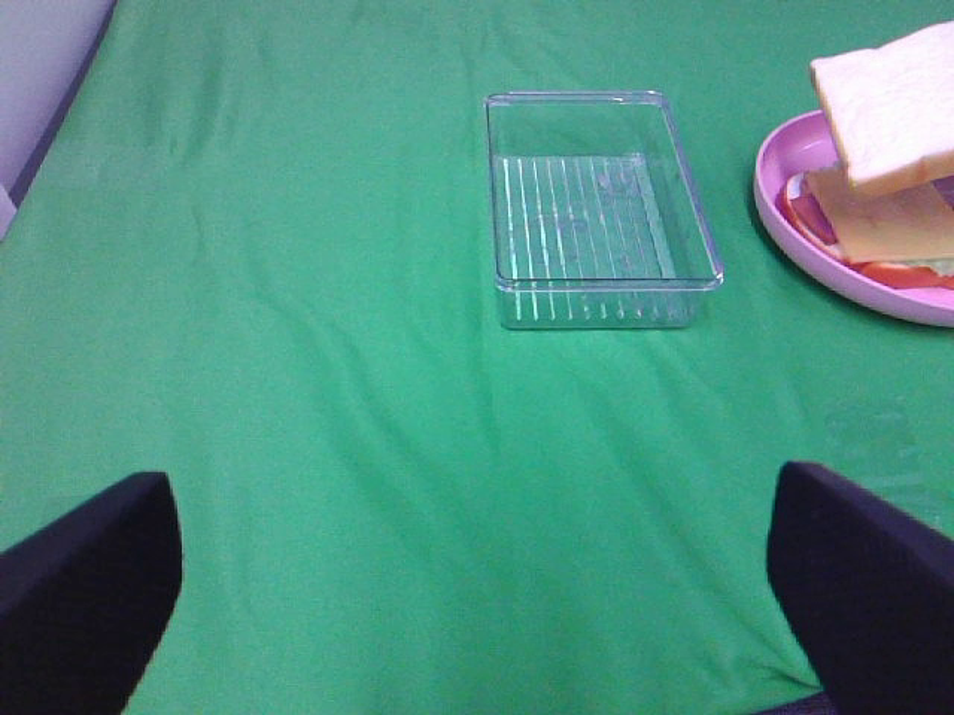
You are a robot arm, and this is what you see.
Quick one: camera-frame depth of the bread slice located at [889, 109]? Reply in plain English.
The range from the camera to the bread slice located at [889, 109] is 44.4 centimeters.
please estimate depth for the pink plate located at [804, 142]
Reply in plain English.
The depth of the pink plate located at [804, 142] is 56.3 centimeters.
